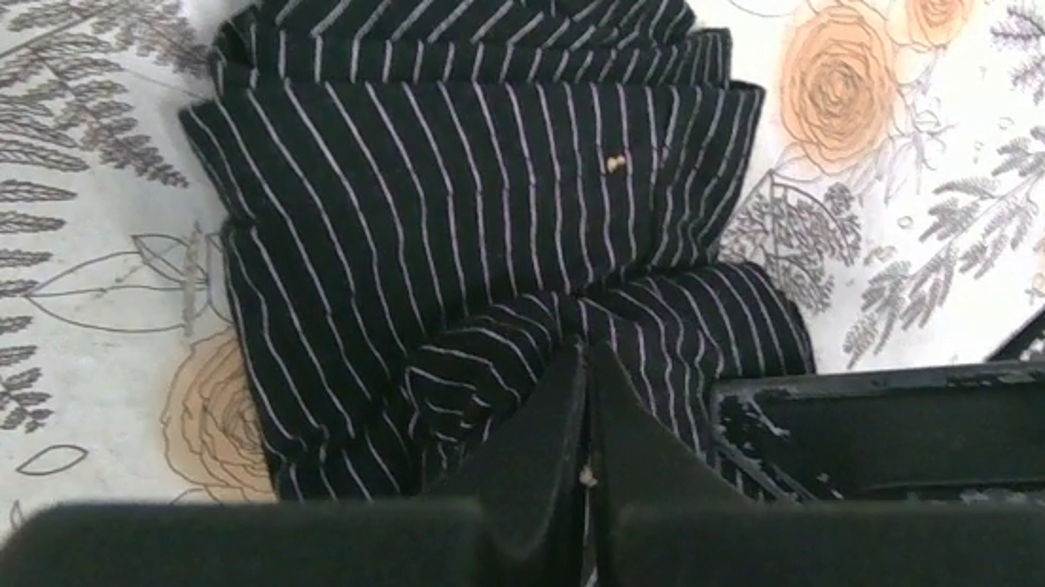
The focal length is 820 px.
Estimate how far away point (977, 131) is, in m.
0.23
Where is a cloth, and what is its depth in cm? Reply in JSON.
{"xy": [472, 133], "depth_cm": 15.1}
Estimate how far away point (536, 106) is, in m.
0.16
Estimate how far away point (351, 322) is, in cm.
14.8
